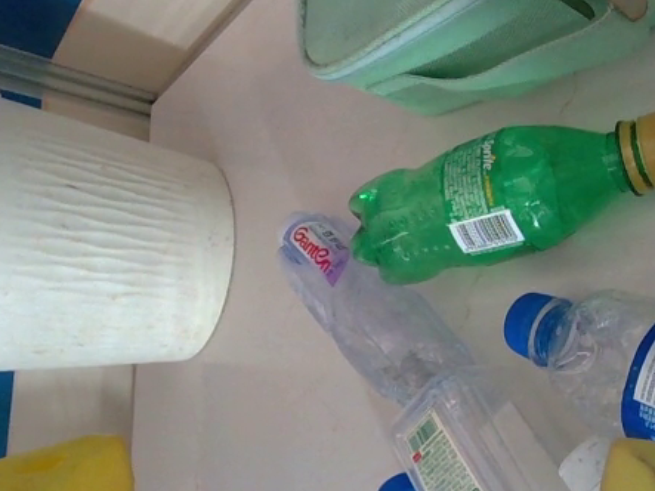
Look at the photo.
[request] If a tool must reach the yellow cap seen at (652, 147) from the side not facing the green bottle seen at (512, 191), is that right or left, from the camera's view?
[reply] Right.
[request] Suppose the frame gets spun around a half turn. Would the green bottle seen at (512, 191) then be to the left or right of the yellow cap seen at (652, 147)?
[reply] Right.
